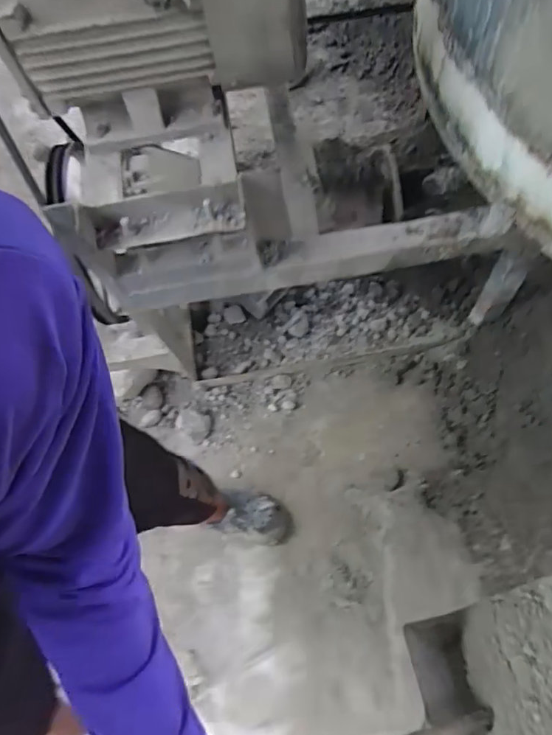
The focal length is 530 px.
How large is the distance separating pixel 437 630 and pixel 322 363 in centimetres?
86.5

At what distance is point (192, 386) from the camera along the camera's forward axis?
146.4 cm

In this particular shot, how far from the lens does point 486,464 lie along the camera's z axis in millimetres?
1229

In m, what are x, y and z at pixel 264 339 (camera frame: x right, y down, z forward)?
(-0.021, -0.081, 1.488)

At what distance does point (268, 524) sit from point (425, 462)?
16.59 inches

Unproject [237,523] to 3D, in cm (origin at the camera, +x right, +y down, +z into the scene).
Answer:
(-8.2, 37.7, 129.5)

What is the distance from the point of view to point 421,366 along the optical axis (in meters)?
1.424

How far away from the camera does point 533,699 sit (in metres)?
0.559

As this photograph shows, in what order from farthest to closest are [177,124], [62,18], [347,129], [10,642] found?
1. [347,129]
2. [177,124]
3. [62,18]
4. [10,642]

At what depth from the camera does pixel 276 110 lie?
1.148 metres

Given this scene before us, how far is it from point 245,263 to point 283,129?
38.3cm

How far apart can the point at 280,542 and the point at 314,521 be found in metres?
0.095

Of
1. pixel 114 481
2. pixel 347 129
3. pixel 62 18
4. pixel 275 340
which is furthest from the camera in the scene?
pixel 347 129

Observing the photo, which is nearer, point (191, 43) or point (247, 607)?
point (191, 43)

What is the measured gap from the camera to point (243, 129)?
6.086 ft

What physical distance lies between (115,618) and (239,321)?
3.965ft

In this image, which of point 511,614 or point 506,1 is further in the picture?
point 506,1

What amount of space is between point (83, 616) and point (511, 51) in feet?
2.889

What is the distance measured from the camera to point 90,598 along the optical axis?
1.184 ft

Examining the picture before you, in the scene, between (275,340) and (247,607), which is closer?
(247,607)

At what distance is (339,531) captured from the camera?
1258 mm

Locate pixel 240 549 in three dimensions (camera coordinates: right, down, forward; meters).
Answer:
(-0.077, 0.452, 1.331)

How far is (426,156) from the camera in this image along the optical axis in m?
1.523
